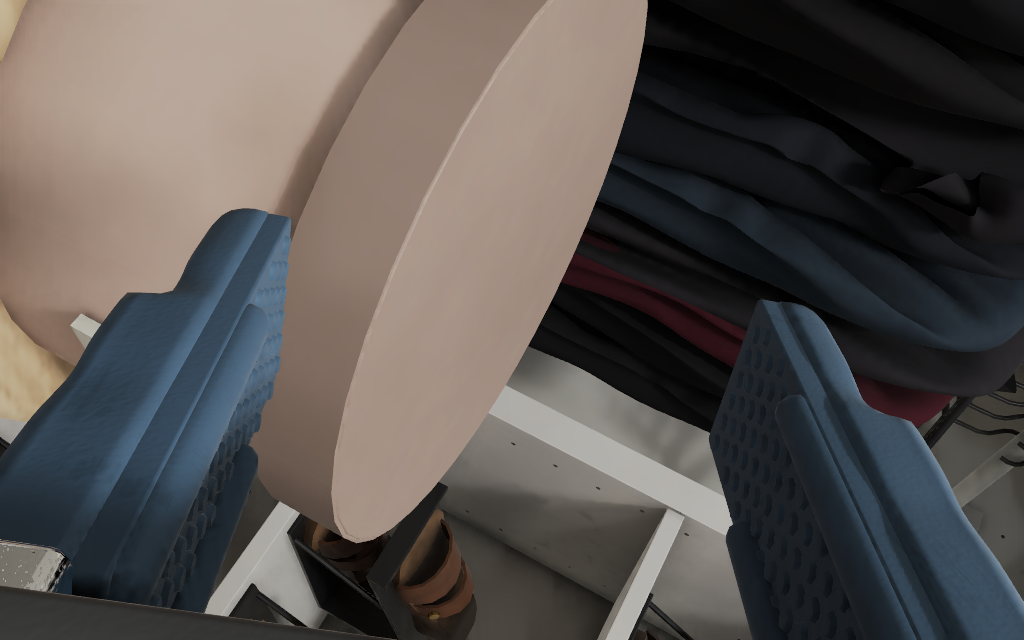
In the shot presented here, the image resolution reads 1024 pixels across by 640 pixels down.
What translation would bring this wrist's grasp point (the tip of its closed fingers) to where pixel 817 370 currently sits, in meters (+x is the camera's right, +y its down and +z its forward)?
(0.042, 0.005, -0.022)

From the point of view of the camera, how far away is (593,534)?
1.06 meters

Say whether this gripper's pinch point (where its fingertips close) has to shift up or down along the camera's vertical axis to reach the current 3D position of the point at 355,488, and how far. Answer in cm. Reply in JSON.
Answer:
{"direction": "down", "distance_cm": 5.4}

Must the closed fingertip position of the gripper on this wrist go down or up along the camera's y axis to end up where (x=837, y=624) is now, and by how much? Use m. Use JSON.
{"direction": "down", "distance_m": 0.031}

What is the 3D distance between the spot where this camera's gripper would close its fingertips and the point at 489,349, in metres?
0.26

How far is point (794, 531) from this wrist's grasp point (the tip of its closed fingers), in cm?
5.4

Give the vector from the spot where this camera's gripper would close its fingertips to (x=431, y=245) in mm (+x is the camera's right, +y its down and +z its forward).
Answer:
(-23, -24, 125)

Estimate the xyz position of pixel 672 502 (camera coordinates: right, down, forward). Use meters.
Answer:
(0.152, 0.173, 0.911)

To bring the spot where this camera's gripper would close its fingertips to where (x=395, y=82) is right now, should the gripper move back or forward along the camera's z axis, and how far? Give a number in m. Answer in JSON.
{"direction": "forward", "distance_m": 0.110}

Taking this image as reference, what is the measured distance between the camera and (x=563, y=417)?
3.119 ft

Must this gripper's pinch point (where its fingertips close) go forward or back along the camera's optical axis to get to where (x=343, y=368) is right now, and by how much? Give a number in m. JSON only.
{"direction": "forward", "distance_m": 0.116}

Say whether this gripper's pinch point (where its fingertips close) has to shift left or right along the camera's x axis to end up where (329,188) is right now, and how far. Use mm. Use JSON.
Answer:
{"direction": "left", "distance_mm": 50}

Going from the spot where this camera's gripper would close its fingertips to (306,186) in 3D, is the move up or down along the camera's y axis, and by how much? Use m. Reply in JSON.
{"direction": "up", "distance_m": 0.040}

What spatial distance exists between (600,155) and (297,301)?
210 millimetres

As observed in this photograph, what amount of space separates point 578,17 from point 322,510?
180 millimetres

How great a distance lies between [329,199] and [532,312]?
208 millimetres

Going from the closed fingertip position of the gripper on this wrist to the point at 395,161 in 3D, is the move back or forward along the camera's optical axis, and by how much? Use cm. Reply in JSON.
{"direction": "forward", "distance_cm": 10.5}

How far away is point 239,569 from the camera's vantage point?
858 mm

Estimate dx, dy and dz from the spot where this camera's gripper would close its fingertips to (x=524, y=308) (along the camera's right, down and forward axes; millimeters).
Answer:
(5, -7, 284)

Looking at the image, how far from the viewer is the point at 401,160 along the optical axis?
0.26 meters
